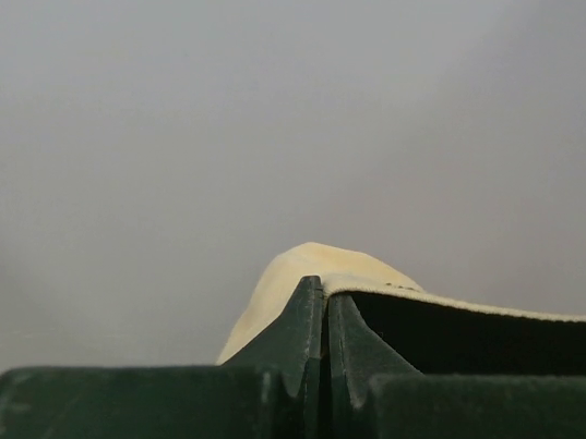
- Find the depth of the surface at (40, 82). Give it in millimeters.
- 371 mm
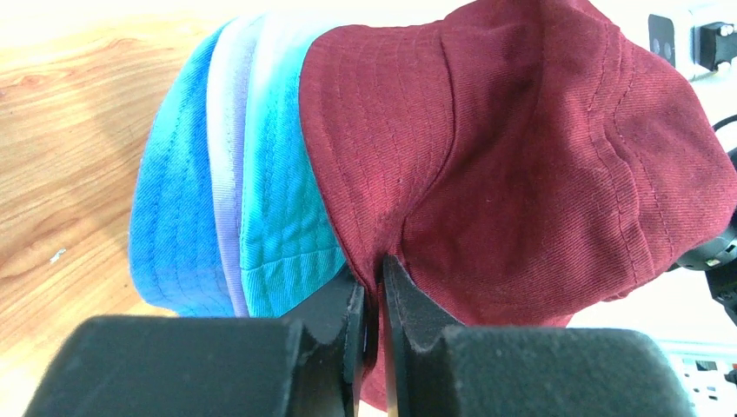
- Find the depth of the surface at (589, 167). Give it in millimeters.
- 110 mm
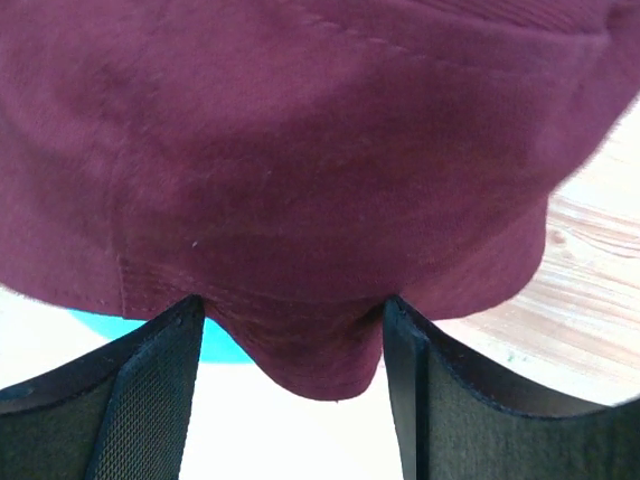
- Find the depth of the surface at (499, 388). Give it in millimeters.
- 78 mm
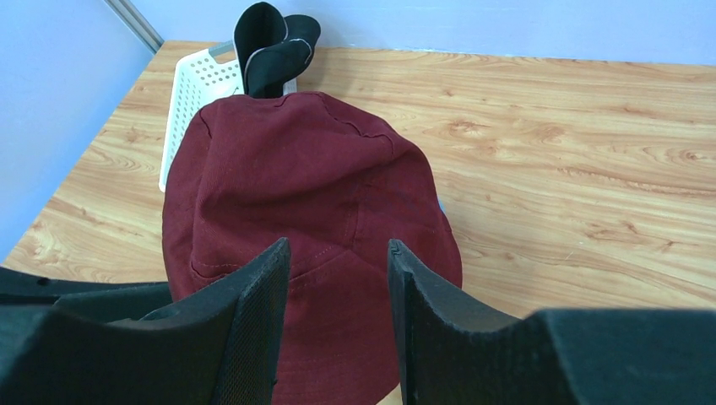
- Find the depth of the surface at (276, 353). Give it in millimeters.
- 121 mm
